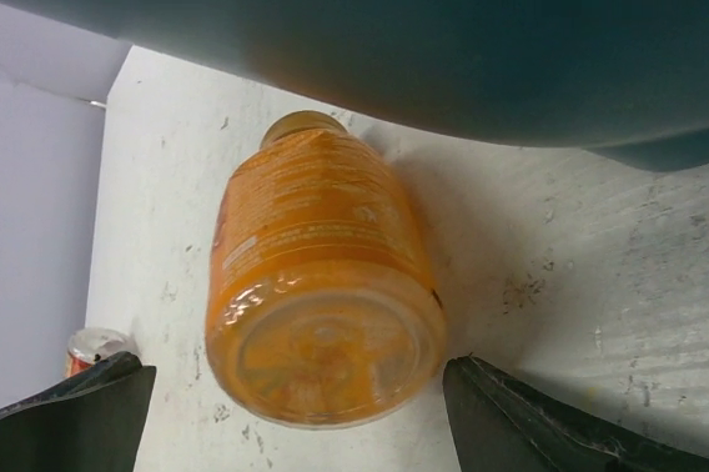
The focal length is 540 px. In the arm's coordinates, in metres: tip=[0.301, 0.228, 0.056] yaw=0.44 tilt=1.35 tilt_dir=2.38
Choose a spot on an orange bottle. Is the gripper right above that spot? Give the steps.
Orange bottle: pixel (325, 316)
Where the gripper would land: (297, 362)
Offset right in the image ≈ 0.023 m
Offset up in the image ≈ 0.007 m
Image right, in the arm's axes = (cos(yaw), sin(yaw)) = (cos(0.44), sin(0.44)) = (0.905, 0.426)
Image up, in the arm's axes = (-sin(yaw), cos(yaw)) = (-0.426, 0.905)
Move = offset right * image right + offset up * image up = 0.023 * (0.905, 0.426) + 0.007 * (-0.426, 0.905) = (0.018, 0.016) m
Target = tip + move = (0.301, 0.228) + (0.018, 0.016) = (0.319, 0.244) m
Distance to move = sqrt(0.018^2 + 0.016^2) = 0.024 m
Lined up (within 0.02 m)? 0.024 >= 0.02, so no
